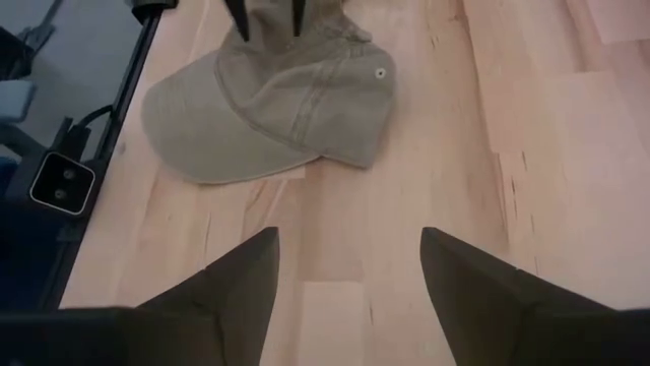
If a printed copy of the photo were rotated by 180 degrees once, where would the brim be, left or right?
right
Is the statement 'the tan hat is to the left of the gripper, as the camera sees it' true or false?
true
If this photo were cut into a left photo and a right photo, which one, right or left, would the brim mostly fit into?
left
